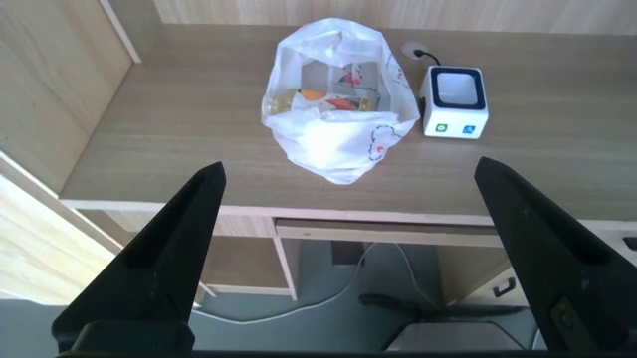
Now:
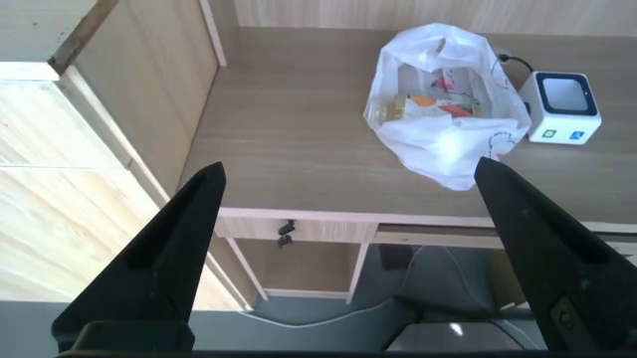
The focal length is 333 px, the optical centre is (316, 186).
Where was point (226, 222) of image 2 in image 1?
[125, 216]
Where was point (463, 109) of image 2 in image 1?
[350, 103]
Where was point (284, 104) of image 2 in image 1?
[189, 100]
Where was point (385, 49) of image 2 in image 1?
[283, 44]
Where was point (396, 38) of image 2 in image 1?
[294, 33]
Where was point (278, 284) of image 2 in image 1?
[220, 280]
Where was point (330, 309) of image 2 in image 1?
[278, 306]
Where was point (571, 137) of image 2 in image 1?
[464, 131]
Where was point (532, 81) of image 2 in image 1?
[428, 75]
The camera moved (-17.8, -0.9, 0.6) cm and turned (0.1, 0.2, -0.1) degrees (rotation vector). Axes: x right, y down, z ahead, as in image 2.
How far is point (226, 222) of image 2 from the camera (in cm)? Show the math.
Same point in image 1: (125, 216)
Lens distortion: small
Corrected for the turn = (125, 216) rotated by (-0.1, -0.2, 0.1) degrees = (123, 216)
Shift in x = 123 - 226 = -103 px
Pixels from centre = 123 - 316 = -193 px
Depth = (focal length * move right - pixels from centre * move ahead) / shift = (333 * (-17.8) - (-193) * 0.6) / (-103) = (-5927.4 - (-115.8)) / (-103) = -5811.6 / (-103) = 56.4 cm
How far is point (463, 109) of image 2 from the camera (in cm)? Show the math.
Same point in image 1: (350, 103)
Lens distortion: small
Corrected for the turn = (350, 103) rotated by (-0.1, -0.2, 0.1) degrees = (349, 104)
Shift in x = 349 - 463 = -114 px
Pixels from centre = 349 - 316 = 33 px
Depth = (focal length * move right - pixels from centre * move ahead) / shift = (333 * (-17.8) - 33 * 0.6) / (-114) = (-5927.4 - 19.8) / (-114) = -5947.2 / (-114) = 52.2 cm
